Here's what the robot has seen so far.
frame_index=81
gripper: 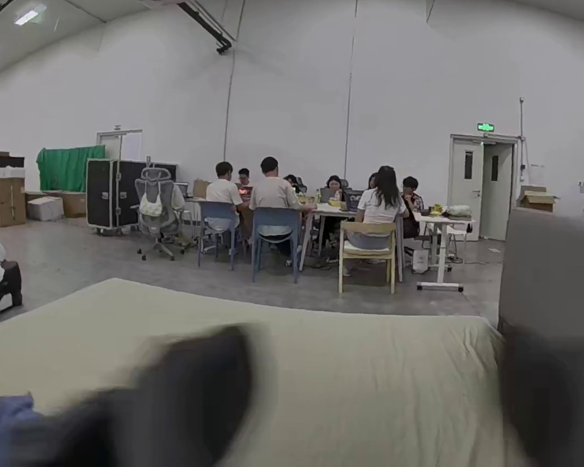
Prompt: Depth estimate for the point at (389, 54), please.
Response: 5.30 metres

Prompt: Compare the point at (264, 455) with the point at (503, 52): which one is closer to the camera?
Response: the point at (264, 455)

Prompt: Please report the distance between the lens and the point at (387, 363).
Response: 0.94 metres

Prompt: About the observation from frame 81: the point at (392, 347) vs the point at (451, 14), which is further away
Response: the point at (451, 14)

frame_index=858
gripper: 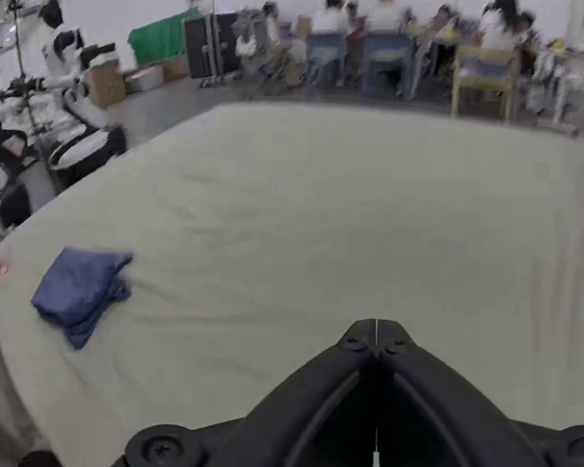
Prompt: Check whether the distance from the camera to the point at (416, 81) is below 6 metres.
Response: yes

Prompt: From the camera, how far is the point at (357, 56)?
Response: 3.22 metres

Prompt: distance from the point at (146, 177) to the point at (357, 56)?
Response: 3.19 metres

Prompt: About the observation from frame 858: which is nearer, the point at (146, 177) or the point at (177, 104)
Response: the point at (146, 177)

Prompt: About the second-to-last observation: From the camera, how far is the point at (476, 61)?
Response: 4.85 metres

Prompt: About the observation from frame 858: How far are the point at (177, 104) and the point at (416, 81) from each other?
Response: 3.67 metres

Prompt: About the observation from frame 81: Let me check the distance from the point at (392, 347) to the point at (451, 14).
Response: 6.88 metres

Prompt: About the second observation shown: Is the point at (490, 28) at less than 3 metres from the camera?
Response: yes

